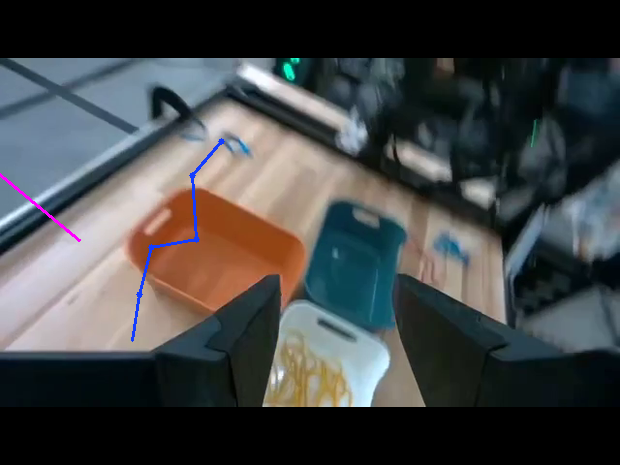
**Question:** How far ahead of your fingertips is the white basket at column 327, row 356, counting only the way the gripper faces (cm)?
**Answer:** 25 centimetres.

